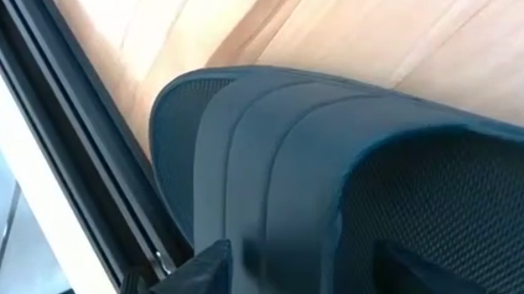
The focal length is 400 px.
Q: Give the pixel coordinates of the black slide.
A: (400, 196)
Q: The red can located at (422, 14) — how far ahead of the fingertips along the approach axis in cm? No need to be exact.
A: I'd need a view that shows the red can, and this one doesn't.
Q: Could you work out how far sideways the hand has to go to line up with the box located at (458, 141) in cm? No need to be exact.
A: I don't see the box anywhere in the frame.
